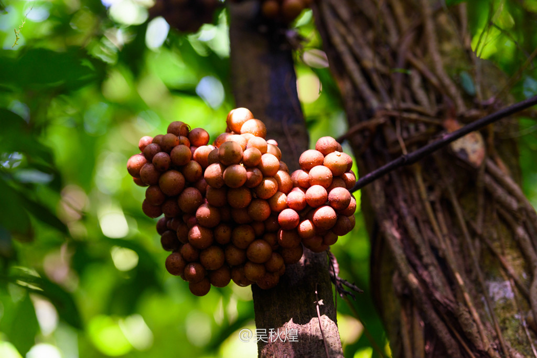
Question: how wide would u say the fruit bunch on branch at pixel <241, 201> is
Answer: About 0.180 m

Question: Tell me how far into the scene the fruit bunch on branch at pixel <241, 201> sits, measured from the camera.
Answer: About 0.441 m

